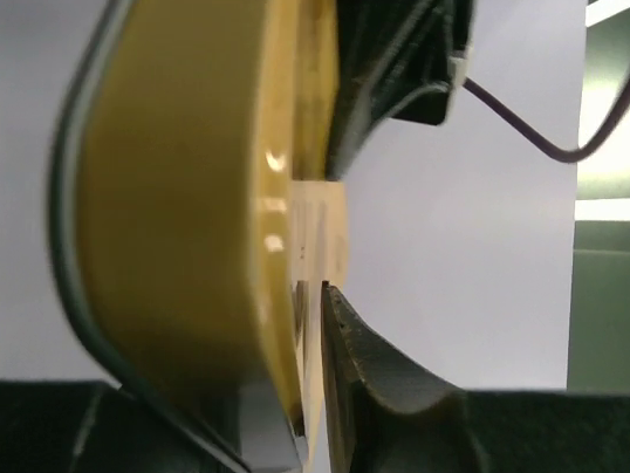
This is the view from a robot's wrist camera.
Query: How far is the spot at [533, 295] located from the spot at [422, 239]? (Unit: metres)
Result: 0.223 metres
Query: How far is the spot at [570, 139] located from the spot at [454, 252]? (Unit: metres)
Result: 0.285 metres
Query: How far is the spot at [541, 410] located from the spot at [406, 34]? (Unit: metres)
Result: 0.158 metres
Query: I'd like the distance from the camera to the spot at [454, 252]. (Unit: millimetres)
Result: 721 millimetres
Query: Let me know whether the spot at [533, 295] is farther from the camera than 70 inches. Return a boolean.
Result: False
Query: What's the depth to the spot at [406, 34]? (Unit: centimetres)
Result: 16.5 centimetres
